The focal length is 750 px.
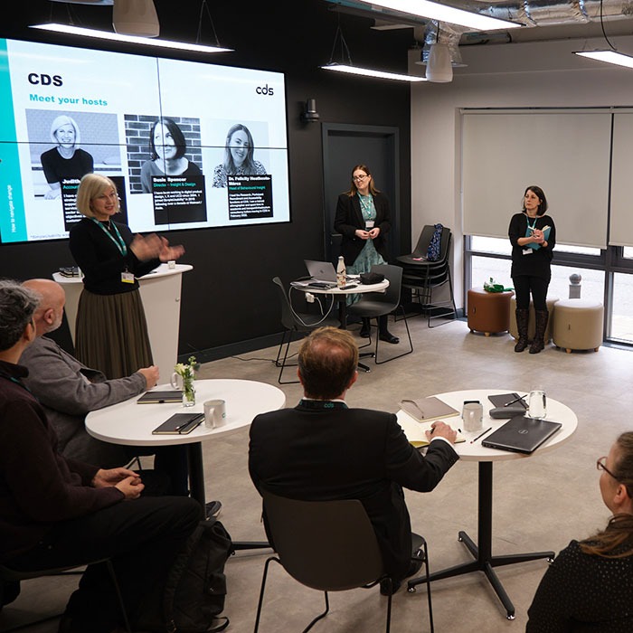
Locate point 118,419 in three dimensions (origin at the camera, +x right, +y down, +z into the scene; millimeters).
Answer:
(-835, 432, 3172)

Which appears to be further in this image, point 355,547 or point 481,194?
point 481,194

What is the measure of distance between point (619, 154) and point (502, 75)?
5.13 ft

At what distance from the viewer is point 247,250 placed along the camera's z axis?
725 centimetres

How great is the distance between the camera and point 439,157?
8555mm

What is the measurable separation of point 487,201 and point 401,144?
1.22 m

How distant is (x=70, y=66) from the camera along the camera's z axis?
226 inches

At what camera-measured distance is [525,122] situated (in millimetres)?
7773

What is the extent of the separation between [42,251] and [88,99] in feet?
4.11

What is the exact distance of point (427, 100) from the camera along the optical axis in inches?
337

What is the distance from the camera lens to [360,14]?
23.9 feet

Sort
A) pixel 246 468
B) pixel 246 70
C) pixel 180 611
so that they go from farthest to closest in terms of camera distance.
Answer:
pixel 246 70, pixel 246 468, pixel 180 611

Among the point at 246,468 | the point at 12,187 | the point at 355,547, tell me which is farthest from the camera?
the point at 12,187

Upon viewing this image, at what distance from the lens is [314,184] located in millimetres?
7785

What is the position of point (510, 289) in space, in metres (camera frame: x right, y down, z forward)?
(2.00, -0.28, 7.79)

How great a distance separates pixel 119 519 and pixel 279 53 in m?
5.63

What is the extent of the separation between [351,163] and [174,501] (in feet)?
19.7

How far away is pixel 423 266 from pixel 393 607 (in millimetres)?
5466

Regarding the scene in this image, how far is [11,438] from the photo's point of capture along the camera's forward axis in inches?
93.6

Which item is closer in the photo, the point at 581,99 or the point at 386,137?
the point at 581,99

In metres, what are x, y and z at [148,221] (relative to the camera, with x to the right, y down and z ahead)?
(-1.43, -0.81, 6.42)

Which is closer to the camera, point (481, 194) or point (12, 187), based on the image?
point (12, 187)

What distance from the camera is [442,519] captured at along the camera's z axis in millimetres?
3873
